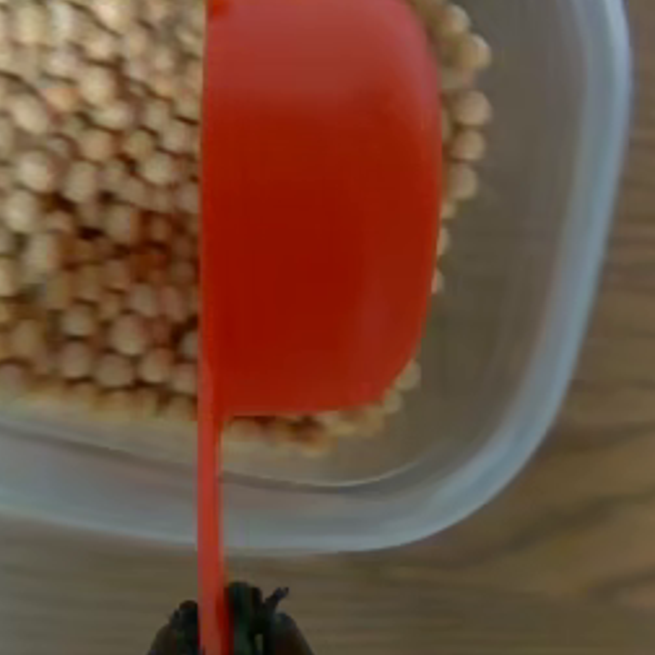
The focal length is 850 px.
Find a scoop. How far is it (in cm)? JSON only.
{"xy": [321, 79], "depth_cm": 10.3}
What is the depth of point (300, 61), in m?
0.104
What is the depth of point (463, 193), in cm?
15.9
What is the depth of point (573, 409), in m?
0.239
